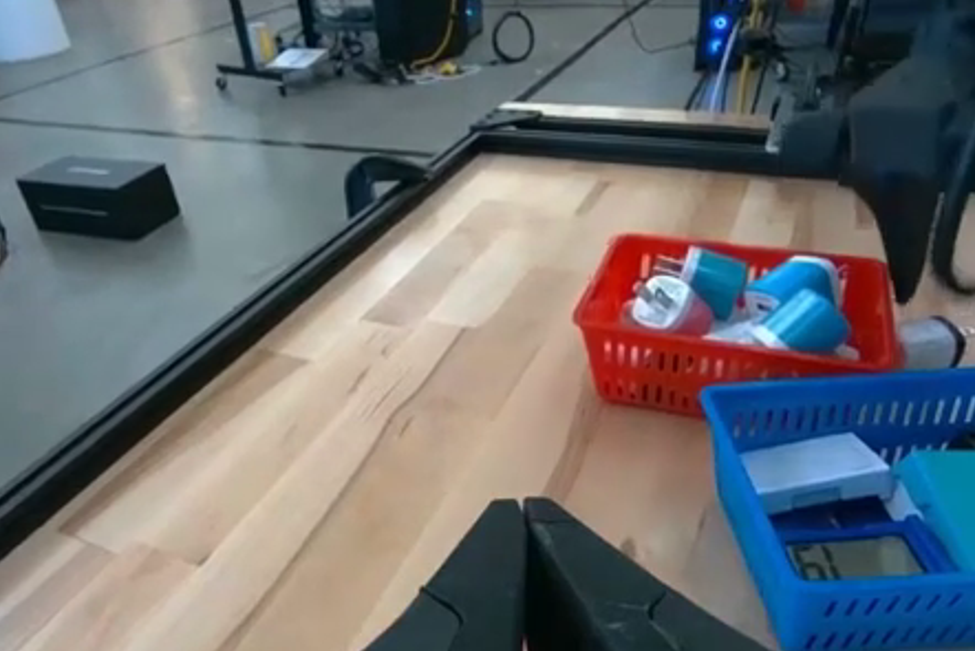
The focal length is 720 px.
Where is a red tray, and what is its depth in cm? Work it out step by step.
Position in the image: (654, 369)
Edges: (574, 316), (897, 346)
Size in the image = sqrt((897 - 574)^2 + (346 - 316)^2) = 324 px
Actual size: about 15.8 cm
Distance from the camera = focal length * actual size / size in the image = 720 * 15.8 / 324 = 35.1 cm
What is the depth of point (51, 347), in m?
2.152
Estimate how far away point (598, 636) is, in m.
0.066
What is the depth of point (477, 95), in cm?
373.5
